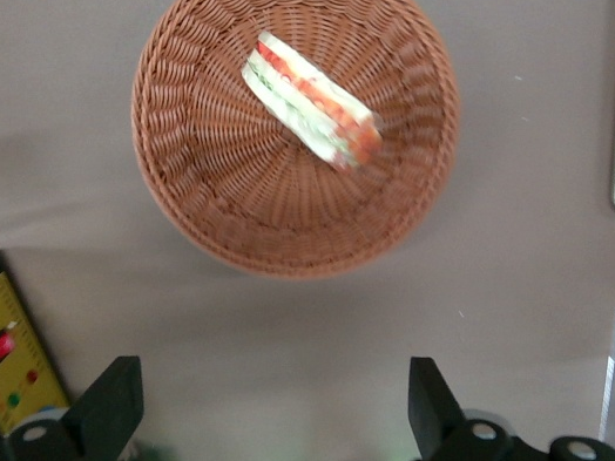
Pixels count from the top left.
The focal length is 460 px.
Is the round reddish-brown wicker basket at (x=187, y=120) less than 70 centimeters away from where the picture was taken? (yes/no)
Yes.
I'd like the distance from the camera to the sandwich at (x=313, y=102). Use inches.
13.9 inches.
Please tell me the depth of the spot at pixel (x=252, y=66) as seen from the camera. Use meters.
0.409 meters.
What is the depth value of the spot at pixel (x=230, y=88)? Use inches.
17.0 inches.
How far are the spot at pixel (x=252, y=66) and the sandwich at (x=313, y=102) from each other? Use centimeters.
9.3 centimeters.
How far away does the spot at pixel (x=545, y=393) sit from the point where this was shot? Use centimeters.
60.2 centimeters.
